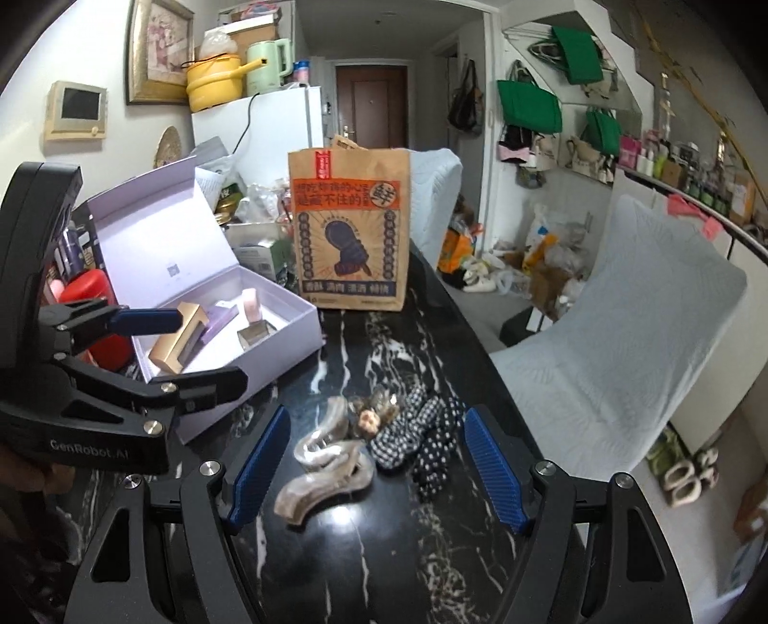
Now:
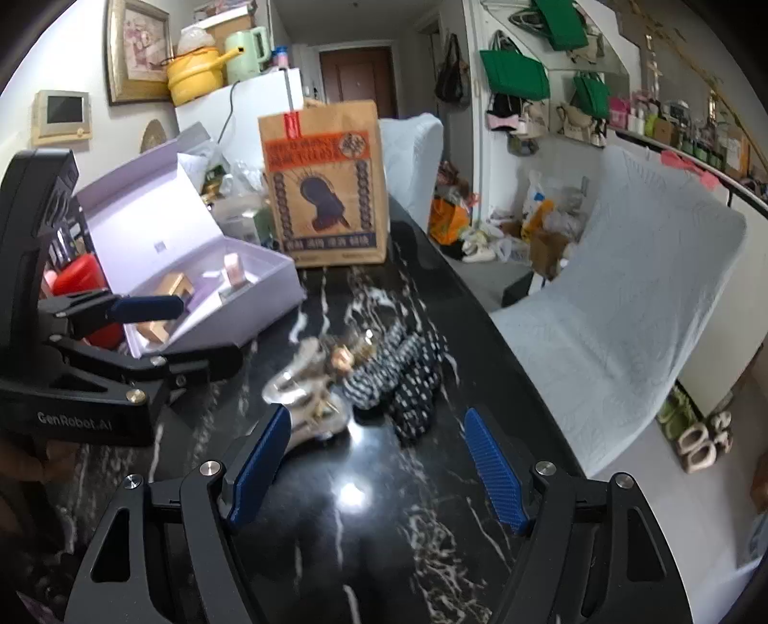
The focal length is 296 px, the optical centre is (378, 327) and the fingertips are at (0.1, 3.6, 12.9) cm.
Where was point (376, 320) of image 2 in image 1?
[395, 375]
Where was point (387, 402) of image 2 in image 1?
[408, 461]
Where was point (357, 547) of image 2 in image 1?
[380, 589]
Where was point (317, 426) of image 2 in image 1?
[346, 483]
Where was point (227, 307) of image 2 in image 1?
[249, 353]
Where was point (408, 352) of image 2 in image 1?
[429, 414]
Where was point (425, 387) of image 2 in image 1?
[445, 451]
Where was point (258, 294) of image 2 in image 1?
[280, 340]
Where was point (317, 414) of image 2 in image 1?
[347, 475]
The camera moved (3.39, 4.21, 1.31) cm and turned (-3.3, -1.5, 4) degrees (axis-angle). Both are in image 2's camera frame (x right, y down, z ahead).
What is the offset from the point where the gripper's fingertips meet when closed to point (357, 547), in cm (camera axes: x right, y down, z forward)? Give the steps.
In image 1: (380, 589)
Lens distortion: too large to triangulate
Depth ≈ 15.5 cm
Right of the camera ≈ -1.4 cm
Down from the camera ≈ 14.4 cm
From the fingertips = (right, down, depth) - fingertips = (-1.4, 14.4, 15.5) - (0.1, 3.6, 12.9) = (-1.5, 10.8, 2.6) cm
Is that point where the fingertips would close? no
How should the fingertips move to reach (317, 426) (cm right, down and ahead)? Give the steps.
In image 1: (346, 483)
Lens distortion: noticeable, but triangulation still works here
With the camera's turn undone = (346, 483) rotated by (3.3, 1.5, -4) degrees = (365, 463)
Disparity in x = 365 - 317 = 48 px
Pixels from centre = 365 - 378 = -13 px
Depth = (focal length * move right - pixels from centre * move ahead) / disparity = (296 * 3.39 - (-13) * 1.31) / 48 = (1003.44 - (-17.03)) / 48 = 1020.47 / 48 = 21.3 cm
Right of the camera ≈ -4.6 cm
Down from the camera ≈ 7.4 cm
From the fingertips = (right, down, depth) - fingertips = (-4.6, 7.4, 21.3) - (0.1, 3.6, 12.9) = (-4.7, 3.8, 8.4) cm
Is that point where the fingertips would close? no
